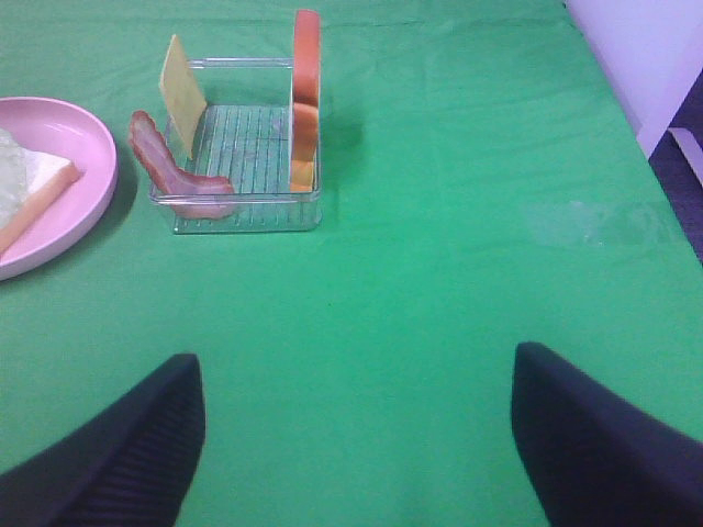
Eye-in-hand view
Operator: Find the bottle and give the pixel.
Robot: no bottle in this image
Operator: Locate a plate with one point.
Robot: (87, 189)
